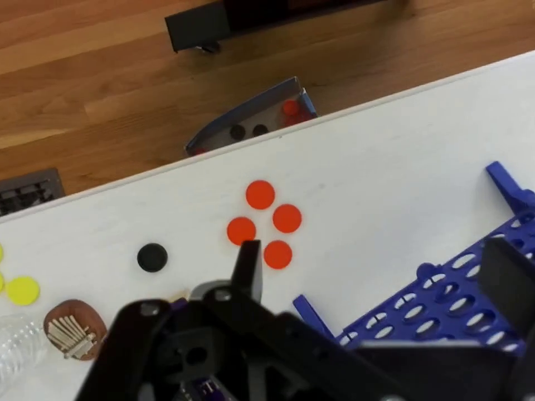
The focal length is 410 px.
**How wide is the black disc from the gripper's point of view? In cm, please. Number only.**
3.5

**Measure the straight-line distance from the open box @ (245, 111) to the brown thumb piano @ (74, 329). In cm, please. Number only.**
52.4

